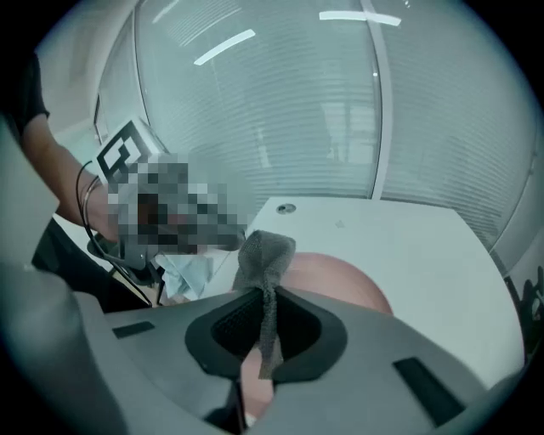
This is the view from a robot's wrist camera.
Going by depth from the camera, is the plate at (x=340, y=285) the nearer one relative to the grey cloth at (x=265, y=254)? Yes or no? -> no
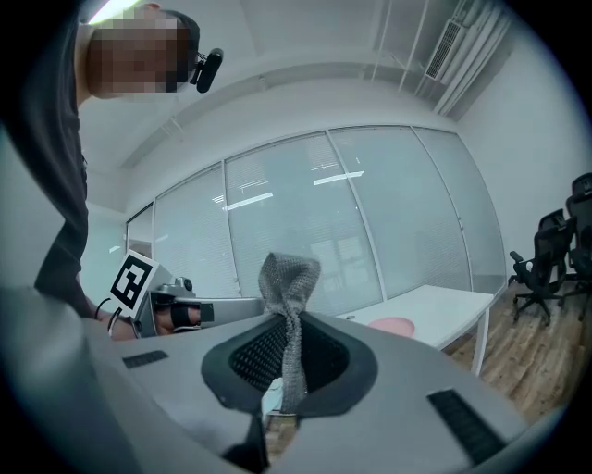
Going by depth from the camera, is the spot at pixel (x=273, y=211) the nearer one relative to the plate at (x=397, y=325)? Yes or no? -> no
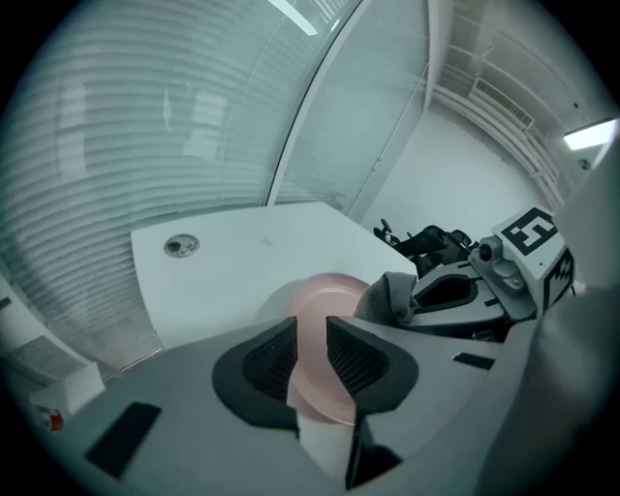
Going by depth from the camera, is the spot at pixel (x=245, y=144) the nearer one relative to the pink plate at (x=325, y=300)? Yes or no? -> no
